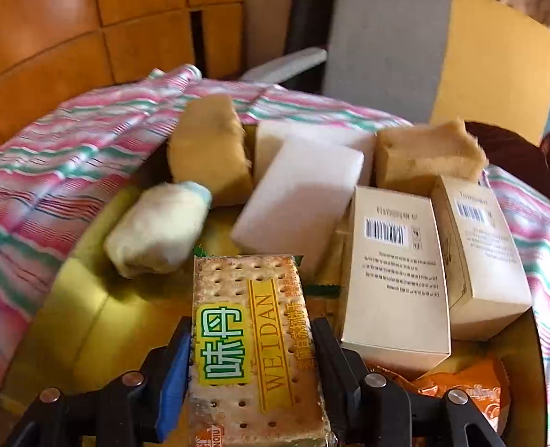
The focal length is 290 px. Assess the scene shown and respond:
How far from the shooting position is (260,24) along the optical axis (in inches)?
44.18

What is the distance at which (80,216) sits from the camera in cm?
23.0

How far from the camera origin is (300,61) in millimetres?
721

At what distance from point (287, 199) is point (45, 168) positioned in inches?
13.59

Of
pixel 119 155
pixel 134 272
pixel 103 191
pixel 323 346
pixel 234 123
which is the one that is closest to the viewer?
pixel 323 346

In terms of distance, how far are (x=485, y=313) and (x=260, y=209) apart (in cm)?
15.1

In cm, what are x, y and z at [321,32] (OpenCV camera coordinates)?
(17.6, -68.0, 85.8)

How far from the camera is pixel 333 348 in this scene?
9.2 cm

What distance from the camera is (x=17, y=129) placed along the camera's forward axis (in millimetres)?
477

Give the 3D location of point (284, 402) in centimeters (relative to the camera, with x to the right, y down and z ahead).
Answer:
(0.4, 5.8, 8.1)

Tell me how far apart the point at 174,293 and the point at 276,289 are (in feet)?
0.313

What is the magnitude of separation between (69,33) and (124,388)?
0.863m

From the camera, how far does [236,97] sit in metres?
0.437

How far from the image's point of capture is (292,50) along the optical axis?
0.947m

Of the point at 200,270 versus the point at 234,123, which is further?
the point at 234,123

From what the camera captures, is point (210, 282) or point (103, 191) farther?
point (103, 191)

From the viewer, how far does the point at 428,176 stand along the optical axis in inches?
7.16
